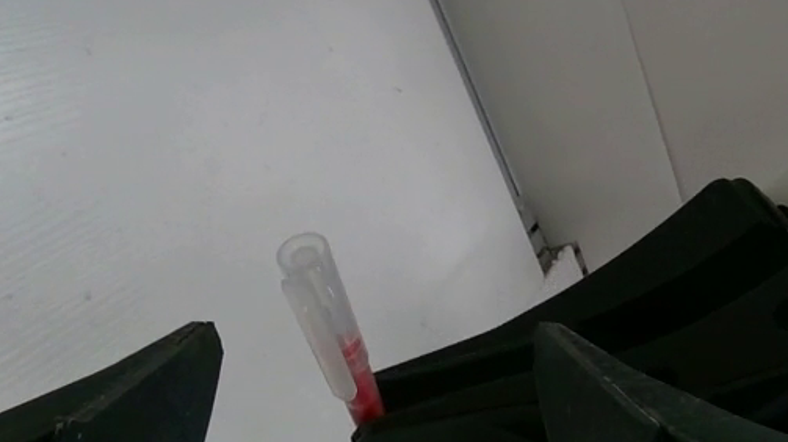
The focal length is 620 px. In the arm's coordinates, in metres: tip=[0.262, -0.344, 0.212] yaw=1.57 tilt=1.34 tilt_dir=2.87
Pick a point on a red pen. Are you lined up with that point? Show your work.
Red pen: at (329, 333)
Going straight down, the gripper lands at: (47, 399)
Offset right in the picture ≈ -0.013 m, ignoring height (the point only appears right of the landing spot because of the viewpoint)
Offset up in the picture ≈ -0.001 m
Picture right, in the arm's axes = (cos(yaw), sin(yaw)) = (cos(1.57), sin(1.57)) = (0.001, 1.000)
Picture up, in the arm's axes = (-sin(yaw), cos(yaw)) = (-1.000, 0.001)
Move = offset right · picture right + offset up · picture up = -0.013 · (0.001, 1.000) + (-0.001) · (-1.000, 0.001) = (0.001, -0.013) m
Goal = tip + move = (0.262, -0.344) + (0.001, -0.013) = (0.263, -0.357) m
Length of the move = √(0.001² + (-0.013)²) = 0.013 m
Lined up (within 0.02 m)? 0.013 < 0.02, so yes
